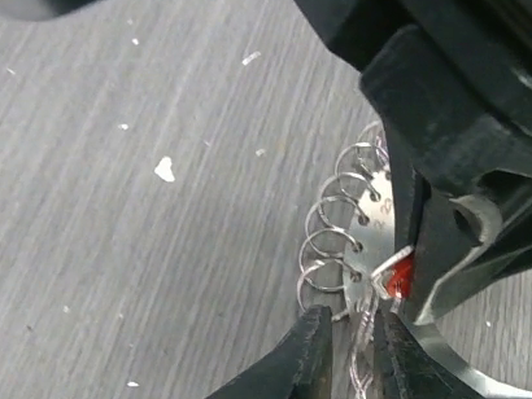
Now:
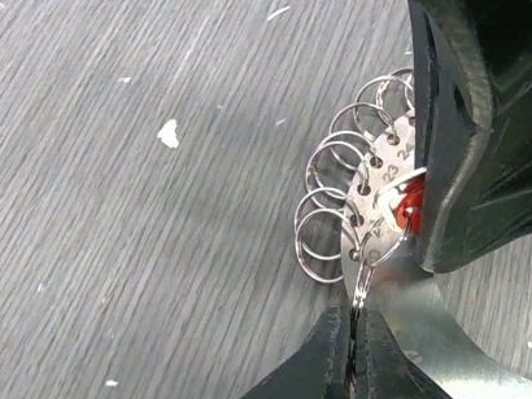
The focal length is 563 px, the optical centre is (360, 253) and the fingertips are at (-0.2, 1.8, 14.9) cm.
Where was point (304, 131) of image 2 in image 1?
[281, 158]
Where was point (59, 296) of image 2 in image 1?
[82, 314]
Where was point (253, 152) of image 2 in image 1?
[239, 179]
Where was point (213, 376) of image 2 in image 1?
[219, 371]
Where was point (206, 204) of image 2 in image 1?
[201, 227]
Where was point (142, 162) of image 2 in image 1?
[143, 196]
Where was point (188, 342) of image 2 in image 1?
[196, 345]
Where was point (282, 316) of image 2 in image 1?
[273, 318]
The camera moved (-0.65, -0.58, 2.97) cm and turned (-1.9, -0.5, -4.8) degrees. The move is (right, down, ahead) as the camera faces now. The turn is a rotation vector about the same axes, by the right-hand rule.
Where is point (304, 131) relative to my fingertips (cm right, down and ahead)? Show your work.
Match in image 1: (281, 158)
Lens distortion: small
Corrected for the turn = (281, 158) rotated by (1.9, 0.5, 4.8) degrees = (295, 133)
Parallax in x = 295 − 304 = -9 px, too small to triangulate
Estimated depth ≈ 19.3 cm
Right of the camera = (x − centre x) × depth ÷ focal length = (304 − 360) × 19.3 ÷ 563 = -1.9 cm
Down from the camera = (y − centre y) × depth ÷ focal length = (131 − 253) × 19.3 ÷ 563 = -4.2 cm
Offset = (right, down, depth) − fingertips = (-1.9, -4.2, 19.3) − (-0.2, 1.8, 14.9) = (-1.7, -6.0, 4.4) cm
Is that point where the fingertips would close? no
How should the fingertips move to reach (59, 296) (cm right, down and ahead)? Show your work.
Match in image 1: (82, 314)
Lens distortion: small
Corrected for the turn = (82, 314) rotated by (1.9, 0.5, 4.8) degrees = (85, 272)
Parallax in x = 85 − 59 = 26 px
Pixels from centre = 85 − 360 = -275 px
Depth = (focal length × move right − pixels from centre × move ahead) ÷ parallax = (563 × (-0.65) − (-275) × 2.97) ÷ 26 = (-365.95 − (-816.75)) ÷ 26 = 450.8 ÷ 26 = 17.3 cm
Right of the camera = (x − centre x) × depth ÷ focal length = (59 − 360) × 17.3 ÷ 563 = -9.2 cm
Down from the camera = (y − centre y) × depth ÷ focal length = (296 − 253) × 17.3 ÷ 563 = 1.3 cm
Offset = (right, down, depth) − fingertips = (-9.2, 1.3, 17.3) − (-0.2, 1.8, 14.9) = (-9.0, -0.5, 2.4) cm
Is that point where the fingertips would close? no
